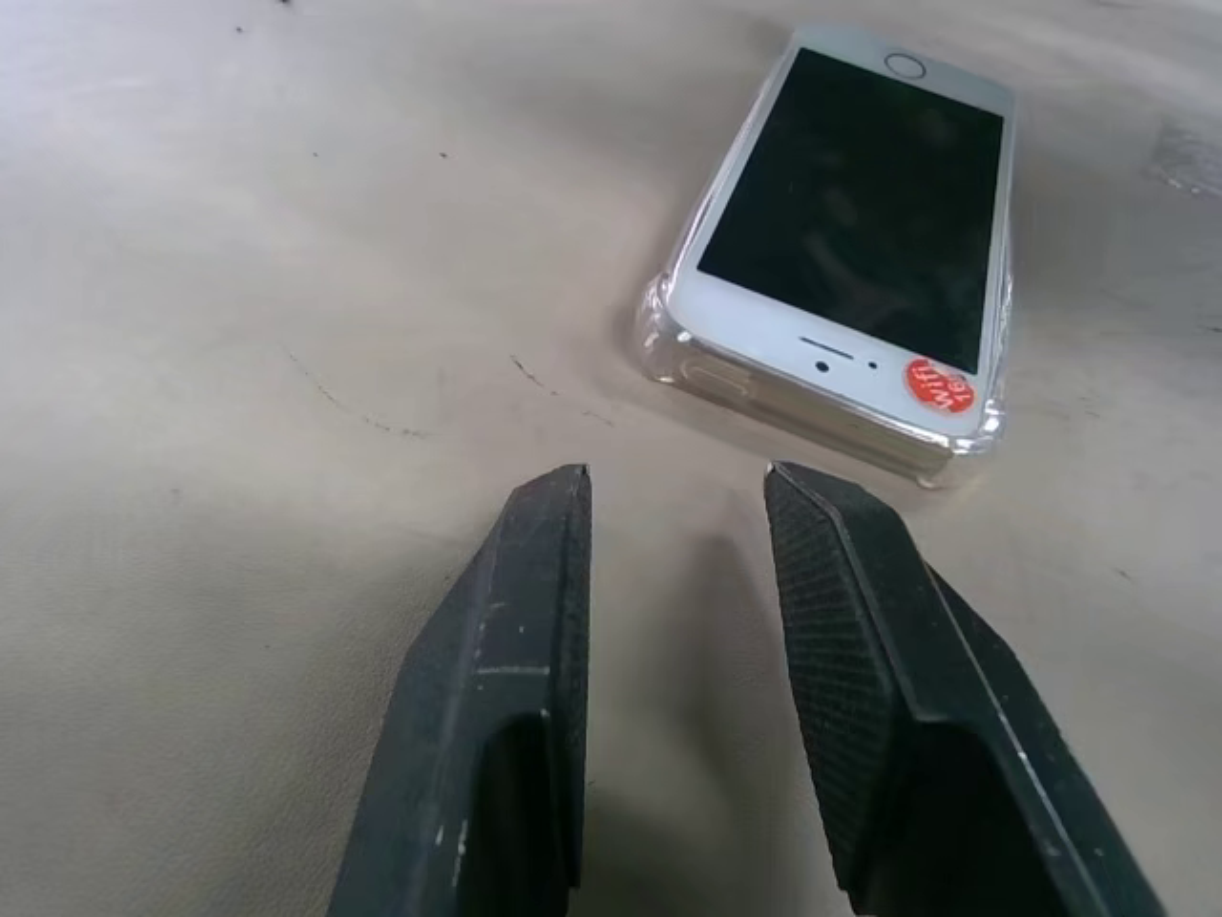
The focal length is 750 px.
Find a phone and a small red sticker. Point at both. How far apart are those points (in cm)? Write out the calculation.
Phone: pixel (852, 216), depth ≈ 14.0 cm
Small red sticker: pixel (932, 383), depth ≈ 11.9 cm
Offset across the image ≈ 3.4 cm
Depth offset = 14.0 - 11.9 = 2.1 cm
Straight-line distance = √(offset across the image² + depth offset²) = √(3.4² + 2.1²) = 4.0 cm
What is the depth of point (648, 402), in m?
0.12
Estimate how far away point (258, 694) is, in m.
0.09
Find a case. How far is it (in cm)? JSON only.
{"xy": [674, 342], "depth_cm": 11.7}
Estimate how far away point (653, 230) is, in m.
0.15
